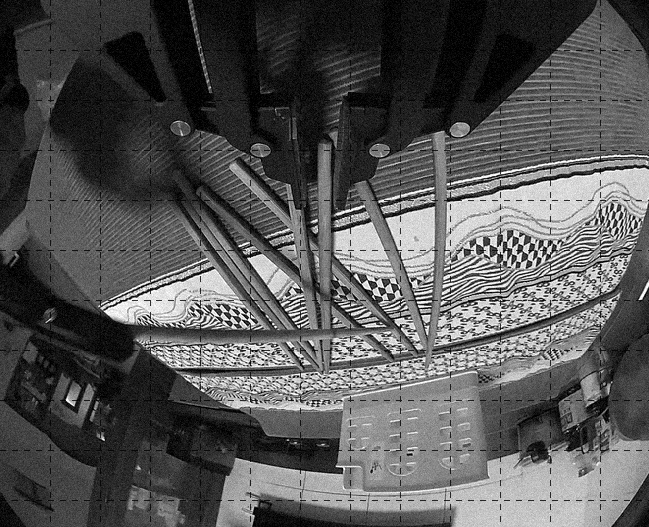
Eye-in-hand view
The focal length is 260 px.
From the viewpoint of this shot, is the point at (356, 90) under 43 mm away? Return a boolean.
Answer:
False
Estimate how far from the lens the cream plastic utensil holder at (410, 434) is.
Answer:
Roughly 248 mm
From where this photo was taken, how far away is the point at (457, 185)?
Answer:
Roughly 129 mm
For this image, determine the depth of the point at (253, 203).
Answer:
Roughly 153 mm
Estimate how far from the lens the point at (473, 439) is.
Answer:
Roughly 205 mm
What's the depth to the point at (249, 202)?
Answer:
Roughly 152 mm
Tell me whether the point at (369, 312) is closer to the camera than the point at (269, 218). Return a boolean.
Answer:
False
